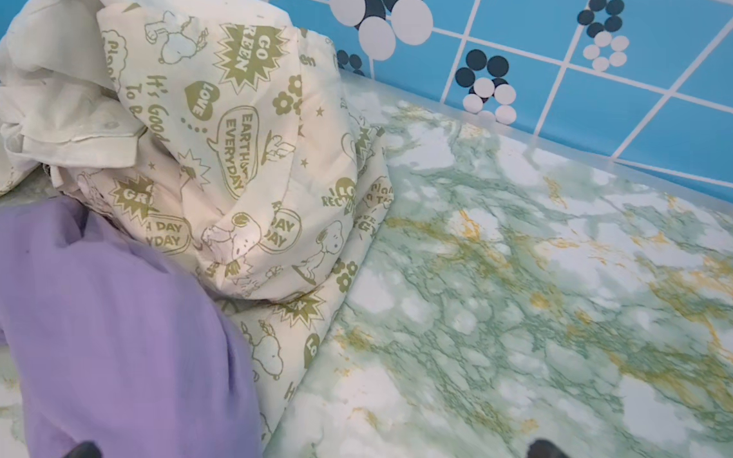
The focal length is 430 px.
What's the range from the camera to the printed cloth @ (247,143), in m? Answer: I'd estimate 0.337 m.
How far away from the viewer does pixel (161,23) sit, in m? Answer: 0.301 m, roughly.
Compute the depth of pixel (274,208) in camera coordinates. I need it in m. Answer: 0.317 m.
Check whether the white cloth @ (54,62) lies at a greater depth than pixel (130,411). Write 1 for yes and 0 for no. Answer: 1
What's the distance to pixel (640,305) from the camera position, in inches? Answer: Maybe 15.8 in.
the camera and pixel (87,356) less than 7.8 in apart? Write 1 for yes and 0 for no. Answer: 0
